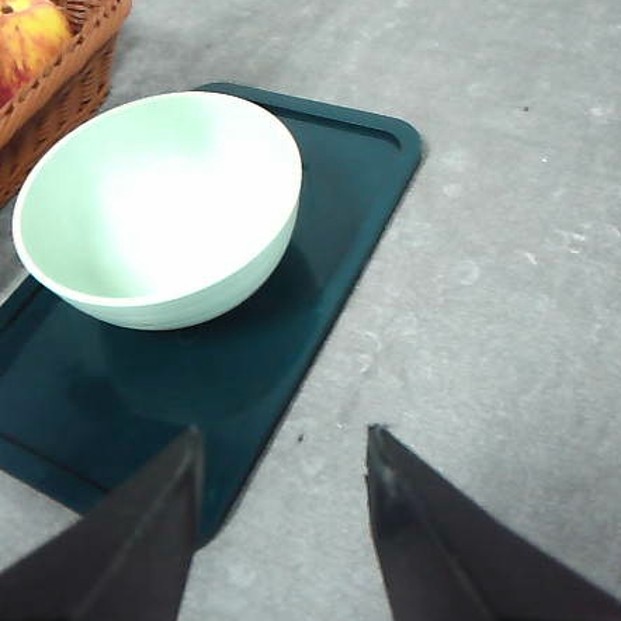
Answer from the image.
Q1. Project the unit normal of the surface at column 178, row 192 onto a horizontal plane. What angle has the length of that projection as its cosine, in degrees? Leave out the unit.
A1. 46

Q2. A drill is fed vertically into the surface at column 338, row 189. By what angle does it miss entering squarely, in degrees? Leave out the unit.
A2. 1

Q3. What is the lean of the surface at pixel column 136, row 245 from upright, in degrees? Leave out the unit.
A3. 65

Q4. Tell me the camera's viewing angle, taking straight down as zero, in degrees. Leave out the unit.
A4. 34

